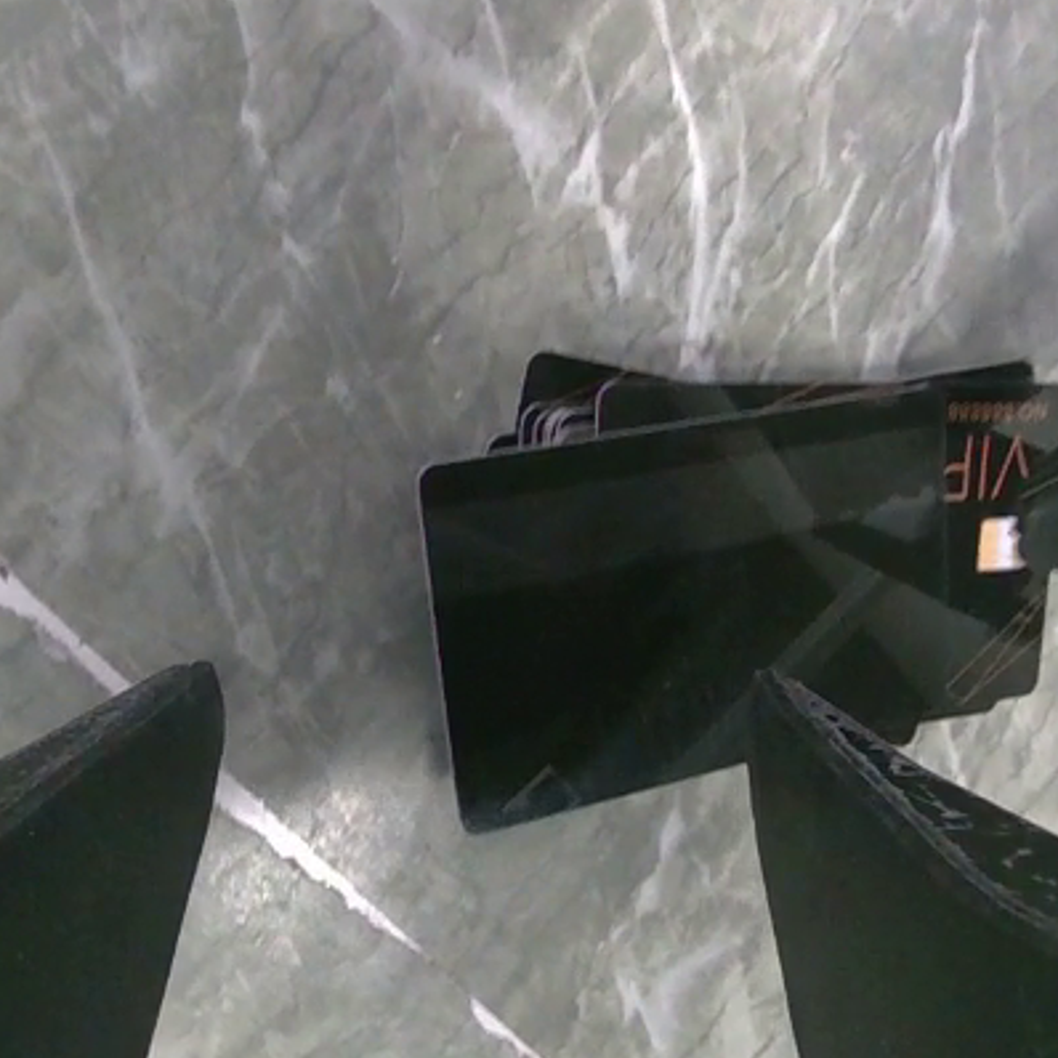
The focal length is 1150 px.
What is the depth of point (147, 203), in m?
0.141
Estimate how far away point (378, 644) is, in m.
0.163
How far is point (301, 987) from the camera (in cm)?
17.0
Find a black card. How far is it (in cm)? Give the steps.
Location: (657, 564)
Edges: (672, 428), (727, 764)
Span in the image = sqrt((727 - 672)^2 + (764 - 428)^2) = 340 px
Actual span: about 5.3 cm
Distance = focal length * actual span / span in the image = 1150 * 5.3 / 340 = 17.9 cm
